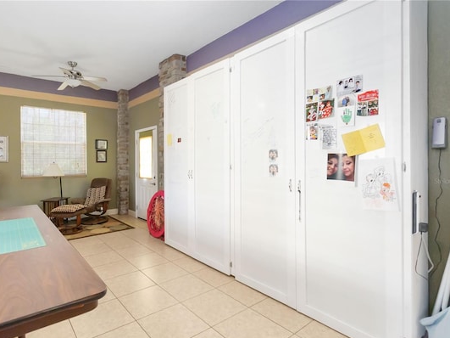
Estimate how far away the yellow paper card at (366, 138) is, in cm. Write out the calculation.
Opposite edges: (344, 147), (382, 135)
Actual size ≈ 28.0 cm
Apparent size = √((382 − 344)² + (147 − 135)²) = 40 px
Focal length ≈ 250 px
Distance = focal length × actual size ÷ apparent size = 250 × 28.0 ÷ 40 = 175.0 cm
